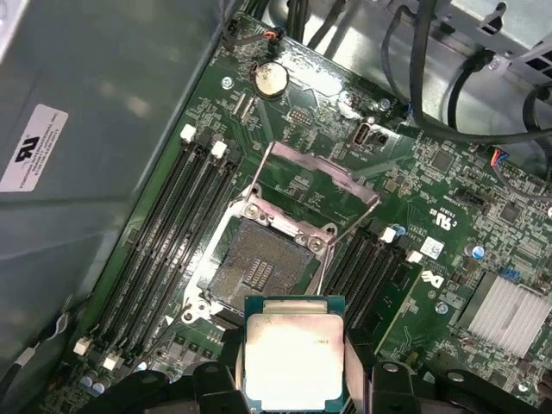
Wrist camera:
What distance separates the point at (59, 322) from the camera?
It's 20.1 centimetres away.
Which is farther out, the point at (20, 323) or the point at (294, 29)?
The point at (294, 29) is further.
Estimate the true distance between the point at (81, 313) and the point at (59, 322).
Straight line: 2.3 centimetres.
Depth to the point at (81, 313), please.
22.4 centimetres from the camera.
